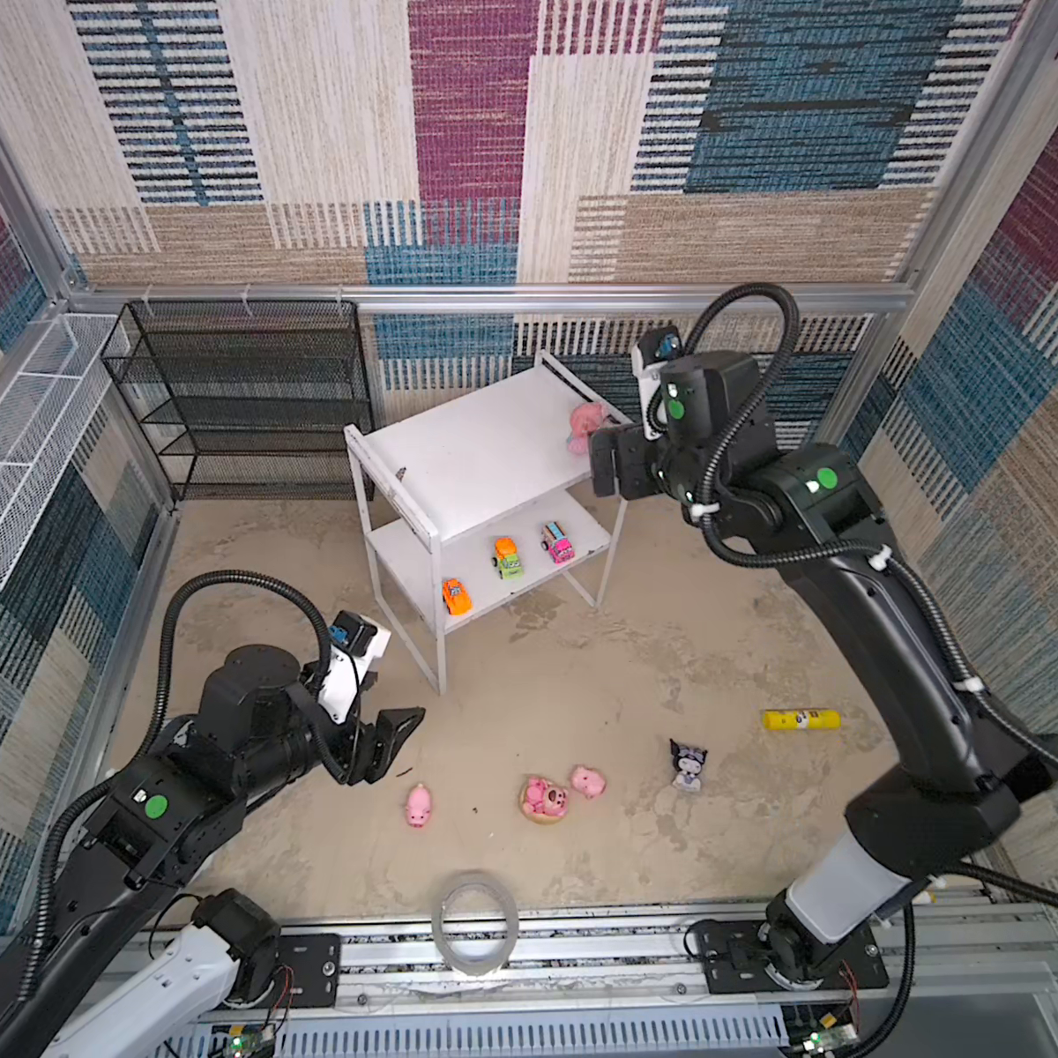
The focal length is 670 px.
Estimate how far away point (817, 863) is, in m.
0.602
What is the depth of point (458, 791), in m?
0.868
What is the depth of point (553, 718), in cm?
94.8
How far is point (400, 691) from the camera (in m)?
0.987
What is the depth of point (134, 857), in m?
0.448
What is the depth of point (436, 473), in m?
0.781
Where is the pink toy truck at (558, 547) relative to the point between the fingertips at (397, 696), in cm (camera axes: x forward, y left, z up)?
21.0, -19.6, 15.3
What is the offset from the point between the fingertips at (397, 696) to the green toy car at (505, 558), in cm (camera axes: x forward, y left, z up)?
19.6, -12.4, 13.9
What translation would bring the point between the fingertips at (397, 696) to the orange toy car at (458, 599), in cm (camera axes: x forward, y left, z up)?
15.7, -6.1, 8.7
